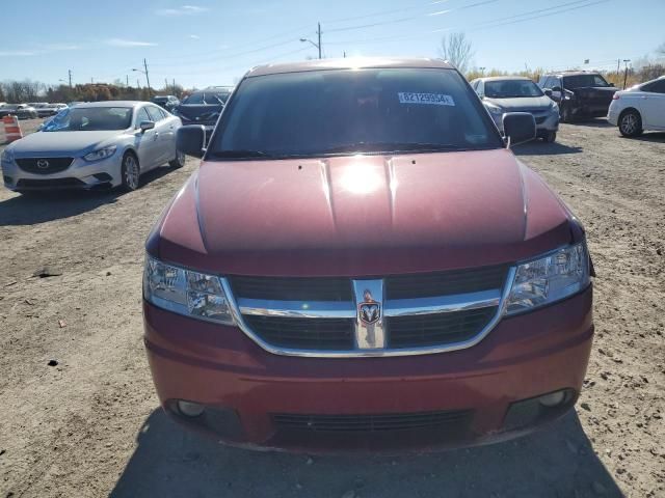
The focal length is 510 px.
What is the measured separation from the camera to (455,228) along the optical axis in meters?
1.87

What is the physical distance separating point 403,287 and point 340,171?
0.86m

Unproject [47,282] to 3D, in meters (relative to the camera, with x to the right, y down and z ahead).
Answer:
(-2.59, 0.31, 4.63)

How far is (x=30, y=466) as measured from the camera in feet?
7.57

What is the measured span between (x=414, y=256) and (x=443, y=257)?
4.0 inches

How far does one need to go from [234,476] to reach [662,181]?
316 inches

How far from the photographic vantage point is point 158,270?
1991 mm

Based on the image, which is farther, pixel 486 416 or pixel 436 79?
pixel 436 79

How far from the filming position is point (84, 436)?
2488 mm

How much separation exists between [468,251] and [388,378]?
52cm

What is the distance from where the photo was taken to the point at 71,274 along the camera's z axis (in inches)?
189

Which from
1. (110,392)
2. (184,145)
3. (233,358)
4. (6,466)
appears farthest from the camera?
(184,145)

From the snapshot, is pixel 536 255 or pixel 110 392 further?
pixel 110 392

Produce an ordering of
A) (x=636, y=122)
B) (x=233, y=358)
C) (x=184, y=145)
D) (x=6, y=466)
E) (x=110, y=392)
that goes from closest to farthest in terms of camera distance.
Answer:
(x=233, y=358), (x=6, y=466), (x=110, y=392), (x=184, y=145), (x=636, y=122)

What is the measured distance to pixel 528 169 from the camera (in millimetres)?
2627

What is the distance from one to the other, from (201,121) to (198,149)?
12055 millimetres

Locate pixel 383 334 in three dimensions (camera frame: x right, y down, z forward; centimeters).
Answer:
(18, 29, 175)

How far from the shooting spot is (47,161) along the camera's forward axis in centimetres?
766

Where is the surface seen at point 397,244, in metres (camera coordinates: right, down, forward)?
(0.23, -0.02, 1.80)

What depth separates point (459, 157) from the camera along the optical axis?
266cm

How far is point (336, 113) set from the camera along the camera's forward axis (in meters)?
3.03

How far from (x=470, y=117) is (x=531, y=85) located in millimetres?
11870
